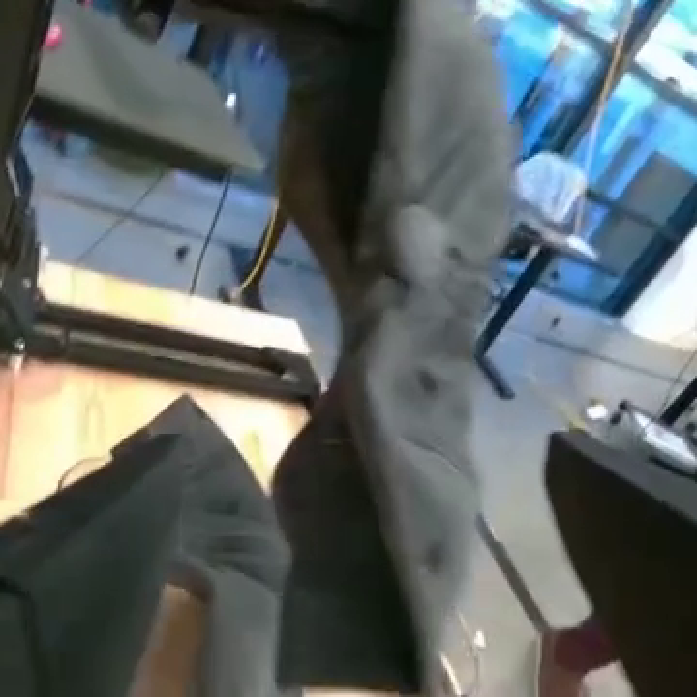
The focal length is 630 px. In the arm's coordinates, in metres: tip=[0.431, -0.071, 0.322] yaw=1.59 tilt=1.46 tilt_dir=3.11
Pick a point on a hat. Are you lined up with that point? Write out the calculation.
Hat: at (432, 291)
Going straight down, the gripper lands: below the picture
Error right in the picture ≈ 0.016 m
Error up in the picture ≈ 0.064 m
Picture right, in the arm's axes = (cos(yaw), sin(yaw)) = (cos(1.59), sin(1.59)) = (-0.019, 1.000)
Picture up, in the arm's axes = (-sin(yaw), cos(yaw)) = (-1.000, -0.019)
Move = error right × picture right + error up × picture up = 0.016 × (-0.019, 1.000) + 0.064 × (-1.000, -0.019) = (-0.064, 0.015) m
Target = tip + move = (0.431, -0.071) + (-0.064, 0.015) = (0.367, -0.056) m
Length of the move = √((-0.064)² + 0.015²) = 0.066 m
Lined up (within 0.02 m)? 0.066 ≥ 0.02, so no
